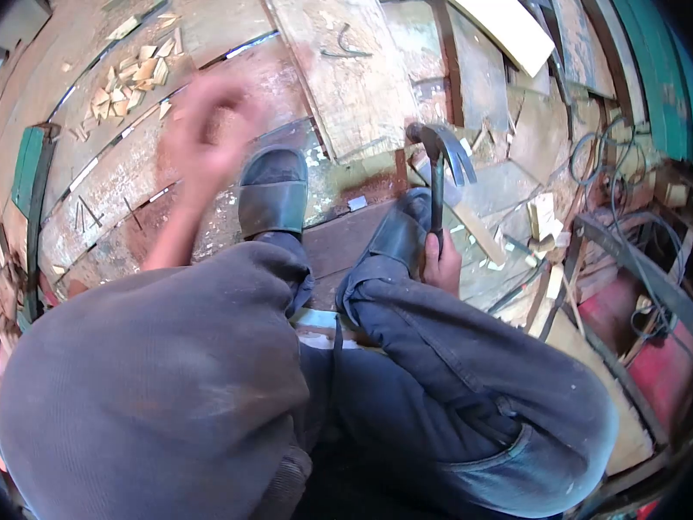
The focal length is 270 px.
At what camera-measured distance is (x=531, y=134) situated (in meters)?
0.401

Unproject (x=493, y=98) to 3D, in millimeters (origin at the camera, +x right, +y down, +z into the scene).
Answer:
(237, -253, 314)

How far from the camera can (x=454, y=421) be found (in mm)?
177

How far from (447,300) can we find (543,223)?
0.448 m

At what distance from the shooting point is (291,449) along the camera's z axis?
0.081 meters

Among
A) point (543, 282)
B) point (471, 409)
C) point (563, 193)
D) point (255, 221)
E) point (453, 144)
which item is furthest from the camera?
point (543, 282)

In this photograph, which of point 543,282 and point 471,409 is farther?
point 543,282

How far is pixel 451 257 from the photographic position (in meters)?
0.368

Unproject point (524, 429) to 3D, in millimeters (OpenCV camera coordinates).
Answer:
(118, 110, 117)

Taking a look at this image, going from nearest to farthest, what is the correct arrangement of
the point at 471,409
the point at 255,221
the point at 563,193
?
the point at 471,409, the point at 255,221, the point at 563,193

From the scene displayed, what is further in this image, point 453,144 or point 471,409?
point 453,144

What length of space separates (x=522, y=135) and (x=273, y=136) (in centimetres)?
47.1

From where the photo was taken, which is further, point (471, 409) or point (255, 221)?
point (255, 221)

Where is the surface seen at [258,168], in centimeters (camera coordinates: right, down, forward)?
(-13.3, -13.9, 37.0)

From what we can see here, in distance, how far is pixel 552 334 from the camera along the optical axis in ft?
2.117

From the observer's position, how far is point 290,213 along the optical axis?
0.388 meters

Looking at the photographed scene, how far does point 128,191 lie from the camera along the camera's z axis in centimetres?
36.8

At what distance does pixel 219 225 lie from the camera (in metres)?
0.432

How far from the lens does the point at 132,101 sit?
0.893 ft

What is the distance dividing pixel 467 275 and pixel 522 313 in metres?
0.358

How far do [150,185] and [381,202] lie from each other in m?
0.421

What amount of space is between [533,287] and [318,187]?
27.66 inches

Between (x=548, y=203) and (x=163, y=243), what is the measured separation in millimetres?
712
